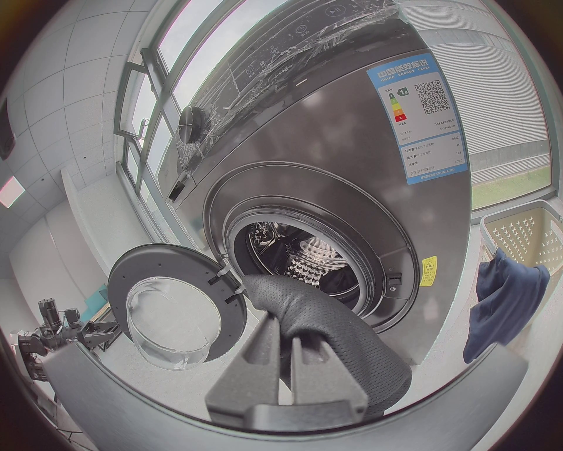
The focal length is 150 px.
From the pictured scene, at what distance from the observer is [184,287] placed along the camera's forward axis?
34.5 centimetres

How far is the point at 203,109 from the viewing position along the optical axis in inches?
6.67

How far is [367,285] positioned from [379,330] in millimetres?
154

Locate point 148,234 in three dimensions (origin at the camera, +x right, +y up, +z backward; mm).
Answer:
(-3034, -216, -2773)

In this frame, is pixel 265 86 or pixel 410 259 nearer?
pixel 265 86

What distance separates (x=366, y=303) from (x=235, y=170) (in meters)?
0.30

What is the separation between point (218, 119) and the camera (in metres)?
0.16

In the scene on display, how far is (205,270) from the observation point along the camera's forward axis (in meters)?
0.36

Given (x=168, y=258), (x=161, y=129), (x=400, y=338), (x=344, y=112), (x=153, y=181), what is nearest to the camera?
(x=344, y=112)

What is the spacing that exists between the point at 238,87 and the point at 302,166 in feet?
0.39

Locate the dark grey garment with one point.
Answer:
(328,329)

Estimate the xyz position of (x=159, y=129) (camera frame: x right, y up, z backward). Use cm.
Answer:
(-149.4, 116.7, -135.1)

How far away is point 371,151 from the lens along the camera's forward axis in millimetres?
118

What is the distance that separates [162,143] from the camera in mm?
1454

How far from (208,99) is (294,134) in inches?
5.51

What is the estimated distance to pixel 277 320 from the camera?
0.08 m

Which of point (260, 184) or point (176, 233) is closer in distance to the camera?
point (260, 184)

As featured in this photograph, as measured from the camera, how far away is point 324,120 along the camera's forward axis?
0.403ft
